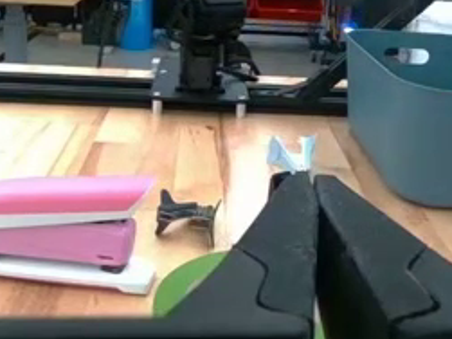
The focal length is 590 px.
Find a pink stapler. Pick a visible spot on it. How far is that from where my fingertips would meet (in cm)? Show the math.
Where the fingertips would meet: pixel (316, 206), depth ≈ 11.0 cm
Pink stapler: pixel (31, 228), depth ≈ 39.0 cm
Ahead = object depth - fingertip depth = 39.0 - 11.0 = 28.0 cm
Right of the fingertips ≈ -16.5 cm
Down from the fingertips ≈ 6.4 cm
Total distance = sqrt(ahead^2 + right^2 + down^2) = sqrt(28.0^2 + (-16.5)^2 + 6.4^2) = 33.1 cm
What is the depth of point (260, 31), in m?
4.85
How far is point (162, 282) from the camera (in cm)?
37.8
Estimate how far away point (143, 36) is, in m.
4.55
